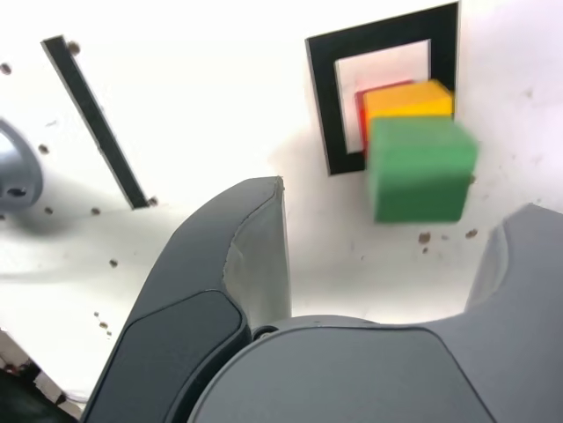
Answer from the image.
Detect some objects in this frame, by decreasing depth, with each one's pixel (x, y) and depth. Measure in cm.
gray metal cylinder: [21, 182], 30.6 cm
black strip: [56, 48], 25.3 cm
red cube: [359, 97], 24.6 cm
black square frame: [438, 25], 21.8 cm
yellow cube: [427, 98], 17.8 cm

